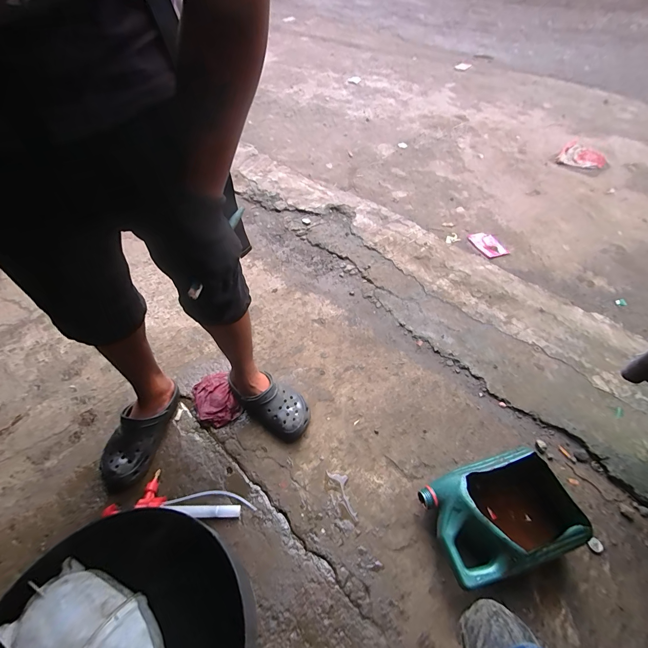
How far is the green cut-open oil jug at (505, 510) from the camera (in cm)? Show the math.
Edges: (440, 544), (563, 486)
True size ≈ 28.1 cm
Apparent size = √((563 - 440)² + (544 - 486)²) = 136 px
Focal length ≈ 310 px
Depth = focal length · true size / apparent size = 310 · 28.1 / 136 = 64.1 cm
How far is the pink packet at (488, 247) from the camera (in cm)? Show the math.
Edges: (467, 236), (509, 254)
True size ≈ 18.9 cm
Apparent size = √((509 - 467)² + (254 - 236)²) = 46 px
Depth = focal length · true size / apparent size = 310 · 18.9 / 46 = 127.4 cm
